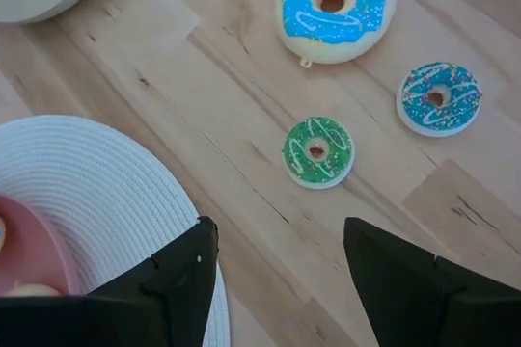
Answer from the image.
If you use the tiny blue donut located at (438, 96) as a reference, is the tiny green donut located at (318, 150) on the left or the right in the photo? Format: JSON
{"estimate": "left"}

i'm wondering: would 3 inches forward leave the fingertips short of the tiny green donut located at (318, 150)? Format: JSON
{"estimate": true}

Regarding the picture, is the tiny green donut located at (318, 150) down or up from the tiny blue donut located at (438, 96)? Format: JSON
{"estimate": "down"}

